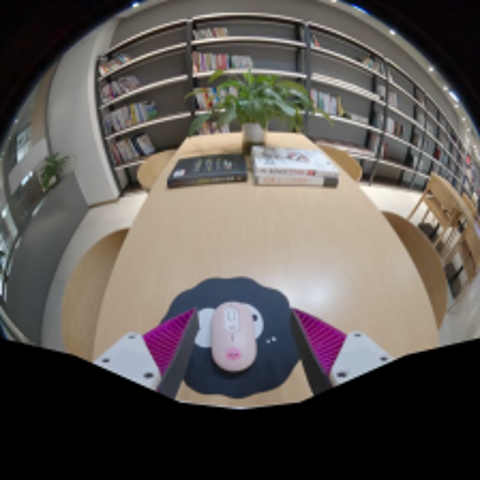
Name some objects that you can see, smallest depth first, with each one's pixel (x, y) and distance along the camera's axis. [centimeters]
pink computer mouse: [232, 337]; 21.4 cm
black mouse pad: [279, 354]; 22.2 cm
green potted plant: [253, 101]; 47.6 cm
white book: [286, 181]; 51.9 cm
white book: [266, 161]; 53.0 cm
black book: [217, 168]; 55.9 cm
wooden chair: [348, 163]; 80.7 cm
wooden chair: [153, 168]; 81.2 cm
white book: [144, 142]; 172.8 cm

